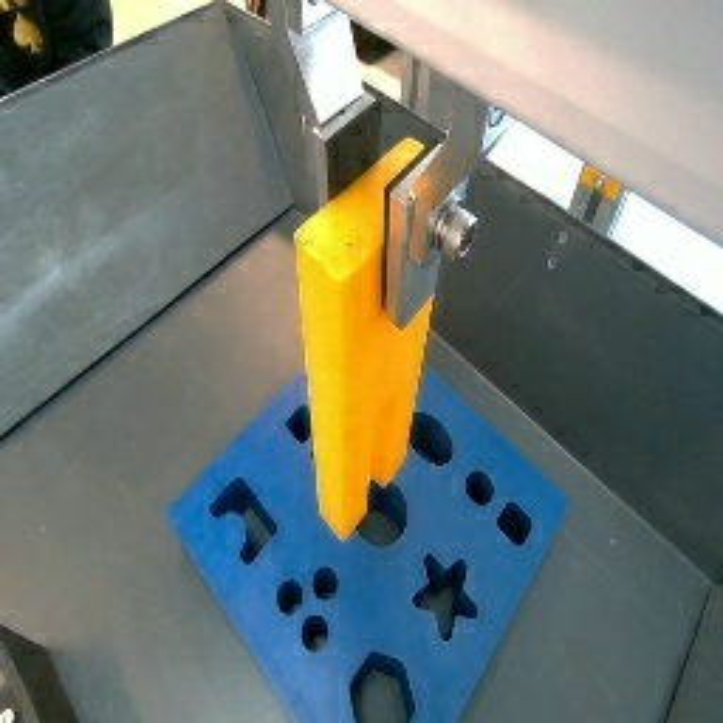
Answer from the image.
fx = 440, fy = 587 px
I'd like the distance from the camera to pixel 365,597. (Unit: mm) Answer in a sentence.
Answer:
The range from the camera to pixel 365,597 is 316 millimeters.
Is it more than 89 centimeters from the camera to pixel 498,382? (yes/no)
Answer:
no
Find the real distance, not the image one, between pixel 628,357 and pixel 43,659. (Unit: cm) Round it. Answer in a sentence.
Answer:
The segment joining pixel 628,357 and pixel 43,659 has a length of 49 centimeters.
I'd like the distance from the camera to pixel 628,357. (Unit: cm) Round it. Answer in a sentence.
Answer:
Seen from the camera, pixel 628,357 lies at a depth of 36 centimeters.
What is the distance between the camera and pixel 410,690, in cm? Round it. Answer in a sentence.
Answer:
In this image, the depth of pixel 410,690 is roughly 29 centimeters.
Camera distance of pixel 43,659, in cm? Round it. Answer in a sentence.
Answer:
The z-distance from the camera to pixel 43,659 is 33 centimeters.
